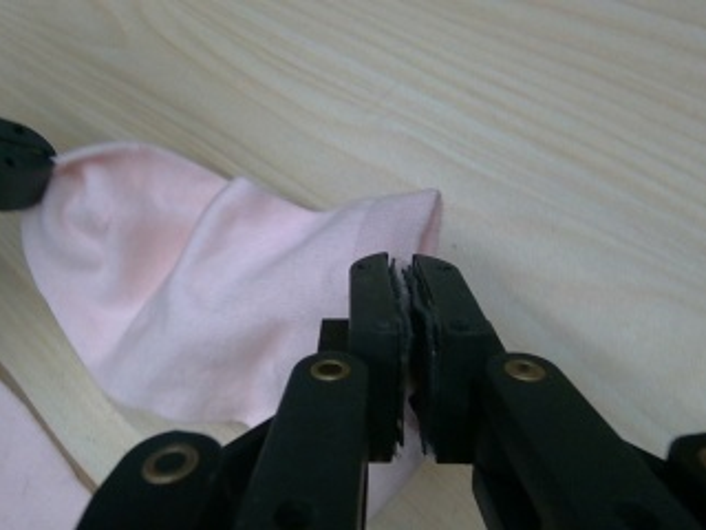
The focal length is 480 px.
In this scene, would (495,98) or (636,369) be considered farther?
(495,98)

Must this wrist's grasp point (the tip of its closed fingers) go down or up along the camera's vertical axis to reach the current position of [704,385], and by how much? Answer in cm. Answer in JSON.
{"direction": "down", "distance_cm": 2.8}

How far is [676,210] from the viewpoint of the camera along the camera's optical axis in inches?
6.11

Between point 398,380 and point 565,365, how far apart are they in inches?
3.53

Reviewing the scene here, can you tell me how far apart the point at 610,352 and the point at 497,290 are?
0.038m

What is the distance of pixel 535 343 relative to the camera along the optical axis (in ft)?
0.487

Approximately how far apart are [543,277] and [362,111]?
9.3cm

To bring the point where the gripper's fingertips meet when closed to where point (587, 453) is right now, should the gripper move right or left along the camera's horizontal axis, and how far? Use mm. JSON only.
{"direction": "right", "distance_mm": 16}

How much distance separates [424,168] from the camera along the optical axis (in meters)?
0.176

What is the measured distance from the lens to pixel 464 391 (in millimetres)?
75

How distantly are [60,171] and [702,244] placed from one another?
8.27 inches

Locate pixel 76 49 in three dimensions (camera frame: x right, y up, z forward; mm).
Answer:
(-133, 104, 231)

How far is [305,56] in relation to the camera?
20.4 centimetres

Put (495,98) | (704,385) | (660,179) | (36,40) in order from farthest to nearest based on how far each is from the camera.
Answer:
(36,40) → (495,98) → (660,179) → (704,385)

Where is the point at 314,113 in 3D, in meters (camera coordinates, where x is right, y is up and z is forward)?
(-0.015, 0.061, 0.193)

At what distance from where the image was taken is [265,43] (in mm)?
211

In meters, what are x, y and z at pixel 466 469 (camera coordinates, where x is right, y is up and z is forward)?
(0.033, -0.060, 0.140)

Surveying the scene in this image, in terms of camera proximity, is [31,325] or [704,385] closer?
[704,385]

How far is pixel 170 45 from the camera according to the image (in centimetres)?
22.1

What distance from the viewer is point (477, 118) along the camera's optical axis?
7.08 inches

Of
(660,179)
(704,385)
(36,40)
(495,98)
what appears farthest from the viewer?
(36,40)

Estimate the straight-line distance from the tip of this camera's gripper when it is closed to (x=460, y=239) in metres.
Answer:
0.061

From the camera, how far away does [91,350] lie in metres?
0.164

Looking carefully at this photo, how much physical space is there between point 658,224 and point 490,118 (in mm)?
68

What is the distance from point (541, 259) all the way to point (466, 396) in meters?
0.096

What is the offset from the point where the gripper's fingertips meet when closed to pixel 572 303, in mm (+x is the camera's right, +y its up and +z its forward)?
(59, -6, 39)

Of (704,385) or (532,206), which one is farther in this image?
(532,206)
